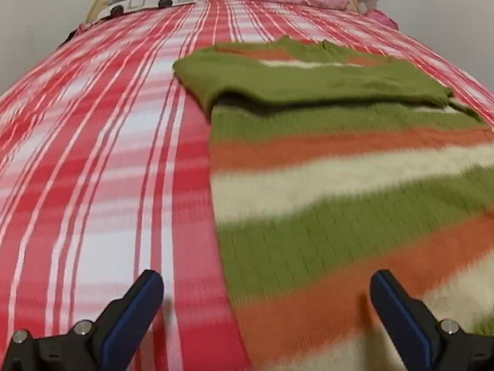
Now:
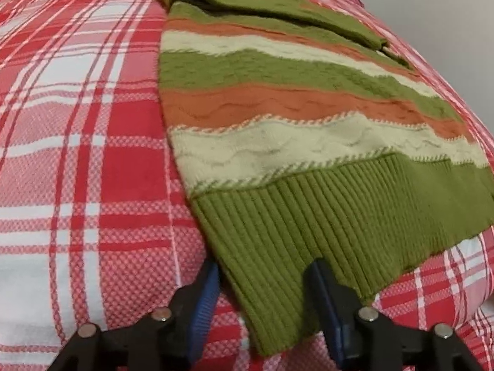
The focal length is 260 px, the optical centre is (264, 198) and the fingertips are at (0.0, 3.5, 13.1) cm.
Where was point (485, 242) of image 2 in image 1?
out of view
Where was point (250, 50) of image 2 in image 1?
[327, 198]
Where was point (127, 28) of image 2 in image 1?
[165, 163]
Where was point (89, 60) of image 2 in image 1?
[130, 242]
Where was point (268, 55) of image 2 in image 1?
[349, 200]
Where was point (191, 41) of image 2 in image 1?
[250, 196]
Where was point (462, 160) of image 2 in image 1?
out of view
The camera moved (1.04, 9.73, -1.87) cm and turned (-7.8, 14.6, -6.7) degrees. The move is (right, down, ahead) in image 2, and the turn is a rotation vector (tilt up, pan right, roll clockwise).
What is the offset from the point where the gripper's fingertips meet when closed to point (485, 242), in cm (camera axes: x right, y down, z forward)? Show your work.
In image 1: out of view, so can't triangulate
Depth by eye ≈ 18.0 cm
Right of the camera ≈ 21.3 cm
Down from the camera ≈ 4.2 cm
From the fingertips = (right, down, depth) - fingertips = (21.3, 4.2, 18.0) - (0.0, 3.5, 13.1) = (21.3, 0.7, 4.9) cm
Between the fingers? no
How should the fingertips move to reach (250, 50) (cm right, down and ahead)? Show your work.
In image 1: (327, 198)
Lens distortion: too large to triangulate
Depth by eye ≈ 18.4 cm
Right of the camera ≈ -1.1 cm
Down from the camera ≈ -11.9 cm
From the fingertips = (right, down, depth) - fingertips = (-1.1, -11.9, 18.4) - (0.0, 3.5, 13.1) = (-1.1, -15.4, 5.3) cm
Between the fingers? no
